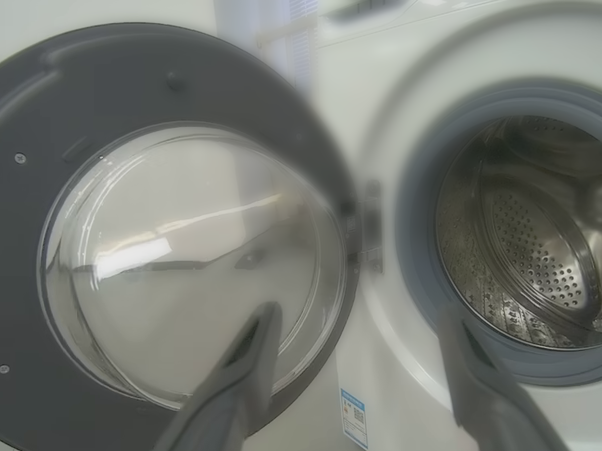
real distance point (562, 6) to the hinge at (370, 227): 0.337 m
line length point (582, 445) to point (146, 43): 0.621 m
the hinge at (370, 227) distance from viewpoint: 0.587 m
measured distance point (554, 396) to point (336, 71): 0.510 m
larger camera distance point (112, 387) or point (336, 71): point (336, 71)
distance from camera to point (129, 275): 0.403 m
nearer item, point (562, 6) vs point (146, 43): point (562, 6)
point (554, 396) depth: 0.404 m
